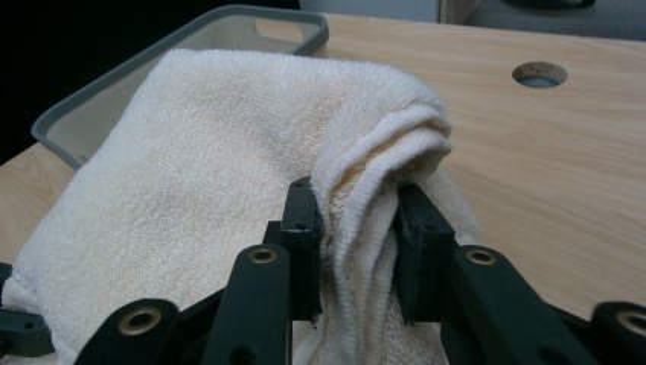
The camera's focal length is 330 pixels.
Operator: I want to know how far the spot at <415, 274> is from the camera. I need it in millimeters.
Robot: 75
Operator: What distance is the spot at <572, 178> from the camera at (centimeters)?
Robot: 25.4
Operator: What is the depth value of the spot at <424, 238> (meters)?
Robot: 0.072
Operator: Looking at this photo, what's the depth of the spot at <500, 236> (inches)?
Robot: 9.3
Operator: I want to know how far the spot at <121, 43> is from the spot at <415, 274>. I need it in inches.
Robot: 50.5
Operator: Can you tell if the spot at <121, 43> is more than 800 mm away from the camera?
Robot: Yes
